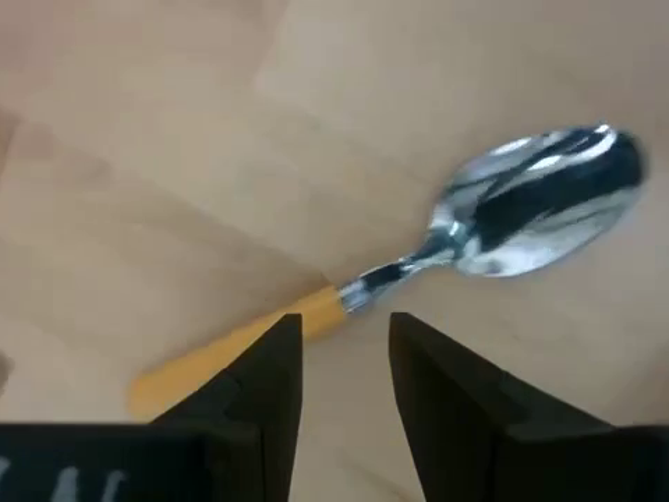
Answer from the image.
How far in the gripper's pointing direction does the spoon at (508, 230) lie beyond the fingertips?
3.8 centimeters.
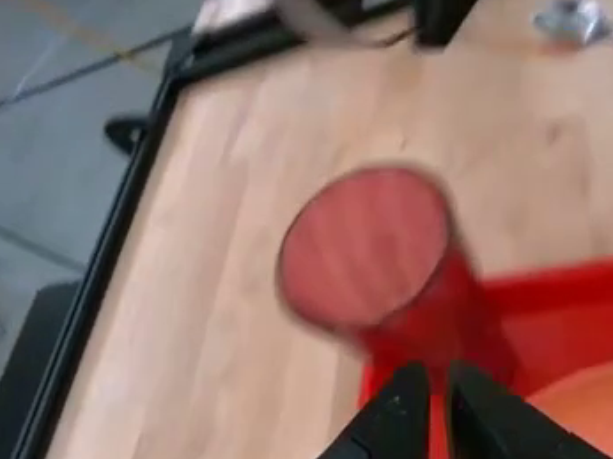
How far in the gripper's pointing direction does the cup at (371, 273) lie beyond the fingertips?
19.2 centimeters.
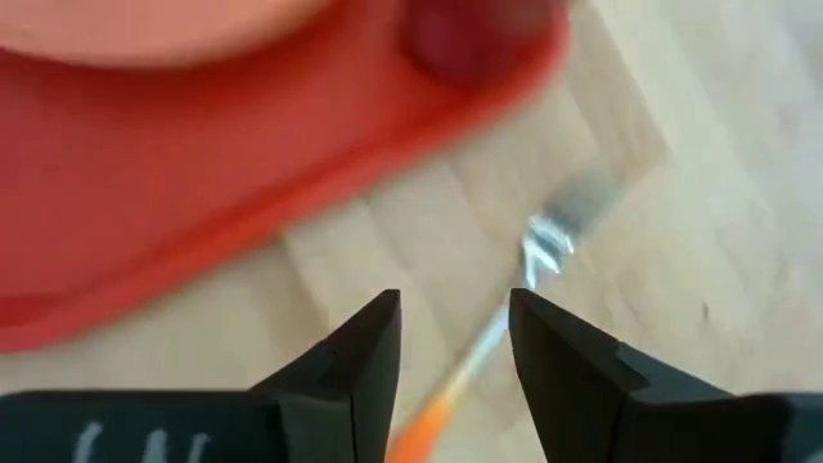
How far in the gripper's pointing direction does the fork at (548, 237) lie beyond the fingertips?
11.8 centimeters.
